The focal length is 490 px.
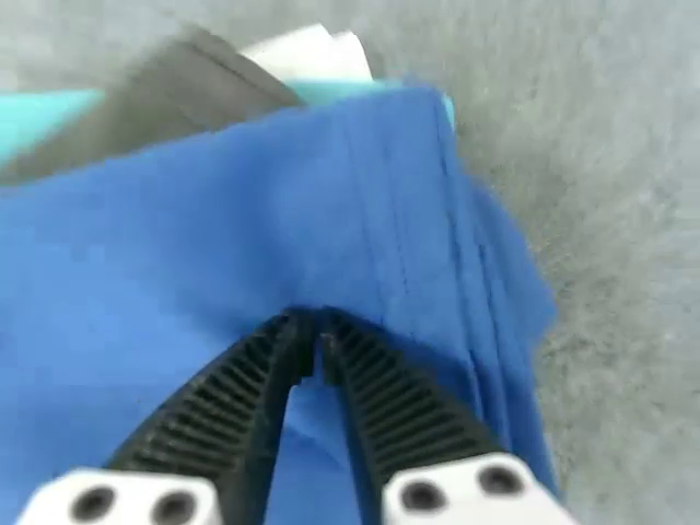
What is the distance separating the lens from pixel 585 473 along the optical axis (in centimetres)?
19.7

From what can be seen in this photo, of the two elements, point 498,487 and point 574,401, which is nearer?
point 498,487

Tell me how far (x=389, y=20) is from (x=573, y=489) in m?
0.20

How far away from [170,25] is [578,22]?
164mm

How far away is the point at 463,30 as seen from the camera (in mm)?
200

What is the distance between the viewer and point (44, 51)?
19.4 cm

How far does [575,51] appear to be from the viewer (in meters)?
0.20

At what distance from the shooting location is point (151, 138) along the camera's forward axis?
0.16 m

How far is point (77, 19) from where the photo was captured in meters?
0.20

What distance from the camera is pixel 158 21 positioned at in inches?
7.72

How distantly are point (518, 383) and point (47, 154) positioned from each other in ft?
0.55

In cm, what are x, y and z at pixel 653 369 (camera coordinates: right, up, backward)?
(11.7, -4.2, -19.8)

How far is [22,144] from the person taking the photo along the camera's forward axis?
164 millimetres

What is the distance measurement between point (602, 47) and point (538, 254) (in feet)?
0.29

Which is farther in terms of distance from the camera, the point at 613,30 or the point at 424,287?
the point at 613,30

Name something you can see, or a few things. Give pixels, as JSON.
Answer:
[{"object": "blue shirt", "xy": [165, 242]}]

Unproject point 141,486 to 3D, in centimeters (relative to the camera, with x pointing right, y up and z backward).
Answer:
(-3.3, -3.3, -7.4)

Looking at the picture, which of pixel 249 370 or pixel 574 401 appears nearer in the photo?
pixel 249 370
